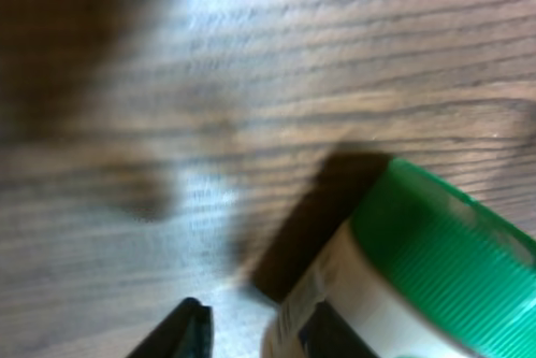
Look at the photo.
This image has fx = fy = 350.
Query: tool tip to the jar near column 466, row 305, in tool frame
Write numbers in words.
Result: two inches to the right, zero inches up, zero inches back
